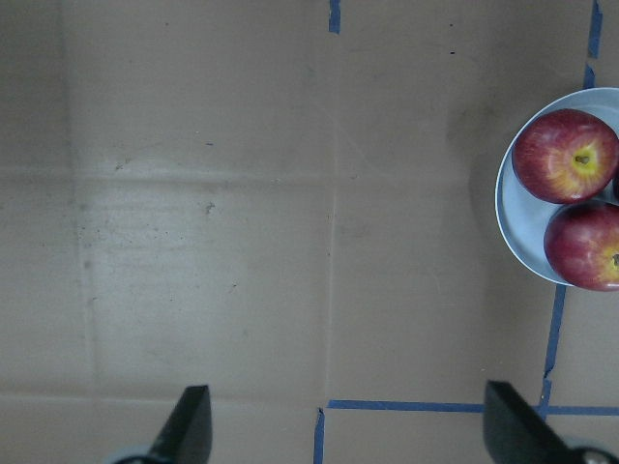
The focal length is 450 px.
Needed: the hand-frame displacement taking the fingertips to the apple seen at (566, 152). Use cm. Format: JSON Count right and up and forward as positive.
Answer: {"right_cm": 18.9, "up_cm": 10.1, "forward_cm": 21.0}
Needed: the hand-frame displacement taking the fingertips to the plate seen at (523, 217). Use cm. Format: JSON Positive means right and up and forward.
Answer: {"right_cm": 18.8, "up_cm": 4.5, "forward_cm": 27.7}
